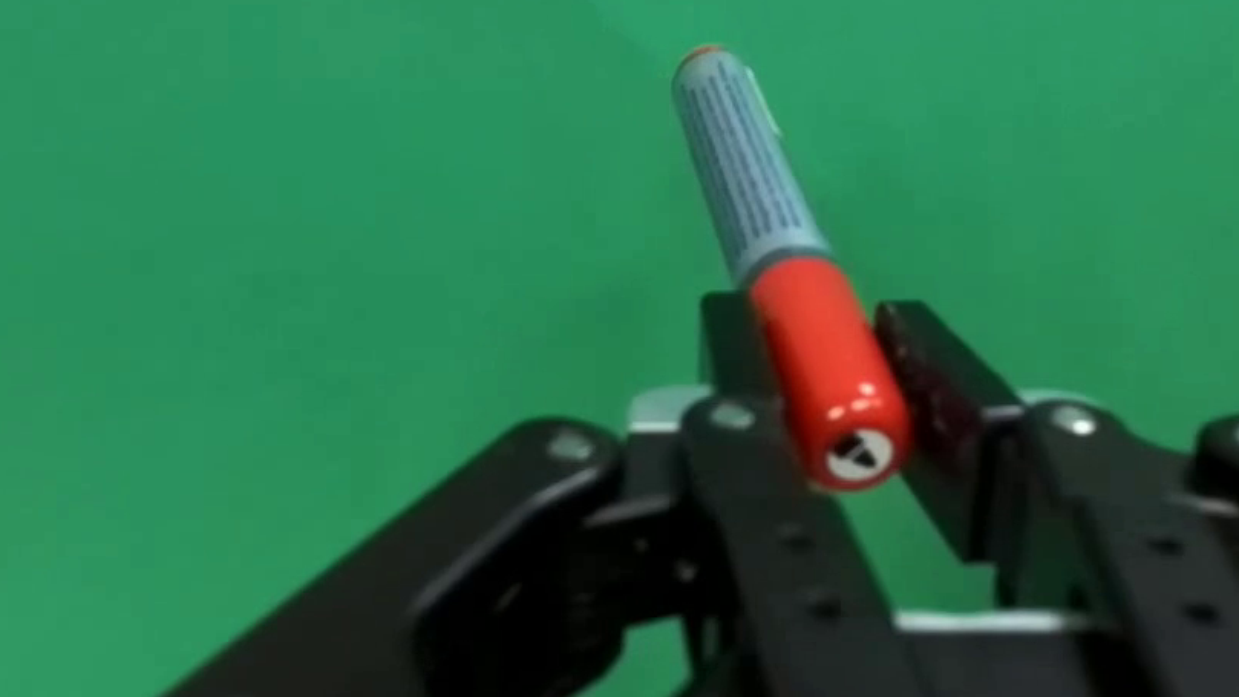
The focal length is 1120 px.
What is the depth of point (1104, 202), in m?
0.316
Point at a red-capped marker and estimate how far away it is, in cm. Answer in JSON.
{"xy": [841, 392], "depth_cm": 14.6}
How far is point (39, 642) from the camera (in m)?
0.317
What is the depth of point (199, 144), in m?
0.378
